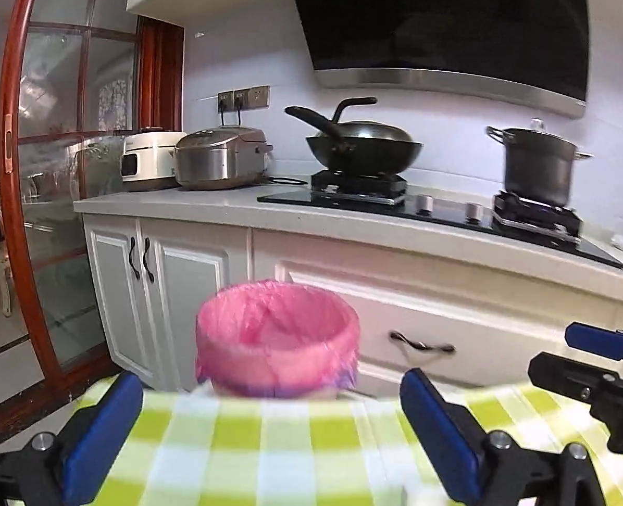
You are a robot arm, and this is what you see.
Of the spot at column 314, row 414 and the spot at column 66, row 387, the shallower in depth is the spot at column 314, row 414.
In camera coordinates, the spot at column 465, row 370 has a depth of 51.8cm.
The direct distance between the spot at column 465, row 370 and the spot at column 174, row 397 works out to 49.4cm.
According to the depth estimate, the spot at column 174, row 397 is 35.6cm from the camera.
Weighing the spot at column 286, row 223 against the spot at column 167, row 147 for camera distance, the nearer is the spot at column 286, row 223.
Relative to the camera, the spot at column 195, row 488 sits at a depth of 23.3cm.
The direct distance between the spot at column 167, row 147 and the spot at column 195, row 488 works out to 109.9cm.
